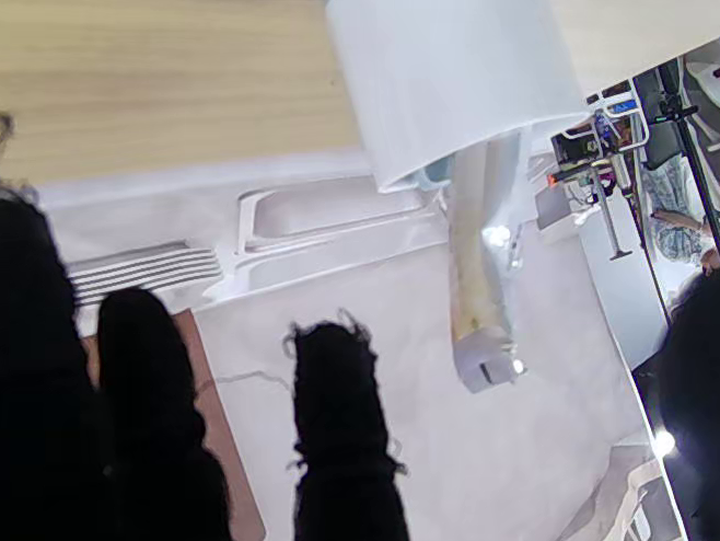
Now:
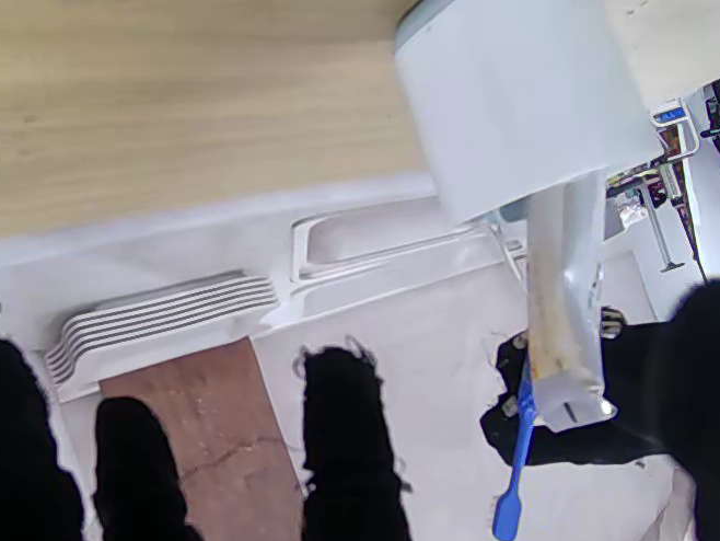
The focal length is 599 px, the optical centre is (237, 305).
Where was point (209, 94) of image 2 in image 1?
[133, 45]
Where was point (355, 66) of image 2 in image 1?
[289, 22]
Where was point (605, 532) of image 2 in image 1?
[543, 505]
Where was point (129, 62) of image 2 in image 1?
[37, 0]
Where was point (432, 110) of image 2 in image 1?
[361, 65]
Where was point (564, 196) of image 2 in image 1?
[487, 154]
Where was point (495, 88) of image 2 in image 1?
[421, 41]
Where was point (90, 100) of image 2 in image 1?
out of view
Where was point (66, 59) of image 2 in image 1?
out of view
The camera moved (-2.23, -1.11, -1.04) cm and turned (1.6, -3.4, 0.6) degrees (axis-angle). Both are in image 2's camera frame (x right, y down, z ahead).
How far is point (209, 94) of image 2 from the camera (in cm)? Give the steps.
Same point in image 1: (133, 45)
Lens distortion: small
Corrected for the turn = (133, 45) rotated by (-1.6, 3.4, -0.6) degrees = (168, 68)
Disparity in x = 168 - 209 = -41 px
Pixels from centre = 168 - 237 = -69 px
Depth = (focal length * move right - pixels from centre * move ahead) / disparity = (599 * (-2.23) - (-69) * (-1.04)) / (-41) = (-1335.77 - 71.76) / (-41) = -1407.53 / (-41) = 34.3 cm
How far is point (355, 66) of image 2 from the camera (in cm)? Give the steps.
Same point in image 1: (289, 22)
Lens distortion: small
Corrected for the turn = (289, 22) rotated by (-1.6, 3.4, -0.6) degrees = (321, 40)
Disparity in x = 321 - 355 = -34 px
Pixels from centre = 321 - 237 = 84 px
Depth = (focal length * move right - pixels from centre * move ahead) / disparity = (599 * (-2.23) - 84 * (-1.04)) / (-34) = (-1335.77 - (-87.36)) / (-34) = -1248.41 / (-34) = 36.7 cm
